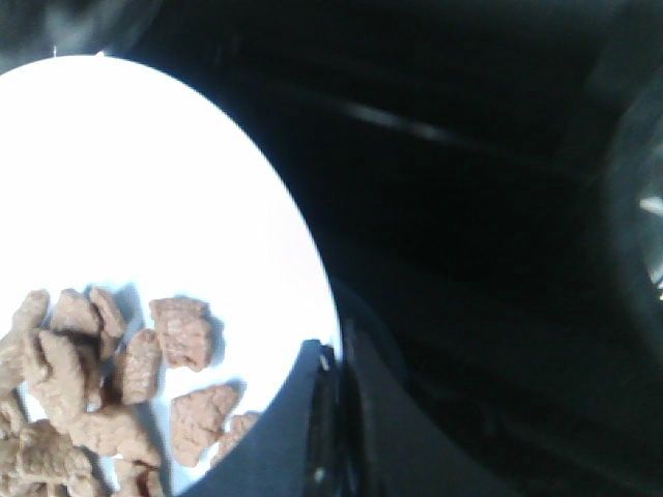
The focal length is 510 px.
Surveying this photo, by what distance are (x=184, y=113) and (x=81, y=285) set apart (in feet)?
0.236

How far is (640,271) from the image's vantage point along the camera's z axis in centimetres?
19.6

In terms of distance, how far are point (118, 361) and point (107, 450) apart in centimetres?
2.5

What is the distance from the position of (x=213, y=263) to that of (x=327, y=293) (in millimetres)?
44

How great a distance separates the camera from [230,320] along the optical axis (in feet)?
0.464

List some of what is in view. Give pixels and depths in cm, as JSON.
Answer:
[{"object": "plate", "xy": [136, 186], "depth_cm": 14.7}, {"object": "meat", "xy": [139, 367], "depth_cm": 14.8}]

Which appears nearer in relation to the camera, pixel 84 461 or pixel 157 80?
pixel 157 80

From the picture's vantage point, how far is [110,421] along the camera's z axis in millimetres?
146

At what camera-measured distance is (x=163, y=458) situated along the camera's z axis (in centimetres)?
14.6

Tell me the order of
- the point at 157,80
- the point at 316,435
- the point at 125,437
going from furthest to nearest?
1. the point at 125,437
2. the point at 157,80
3. the point at 316,435

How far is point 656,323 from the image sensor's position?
0.621 feet

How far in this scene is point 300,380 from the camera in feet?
0.301

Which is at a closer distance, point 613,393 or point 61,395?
point 61,395

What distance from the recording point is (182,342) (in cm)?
14.4

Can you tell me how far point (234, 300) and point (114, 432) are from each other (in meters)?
0.052

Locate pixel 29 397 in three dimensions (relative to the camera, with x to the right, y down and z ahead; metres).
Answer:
(-0.091, 0.049, 0.156)

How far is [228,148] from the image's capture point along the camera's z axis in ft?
0.411

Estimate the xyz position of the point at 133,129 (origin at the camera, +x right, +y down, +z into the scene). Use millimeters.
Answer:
(-52, -29, 137)
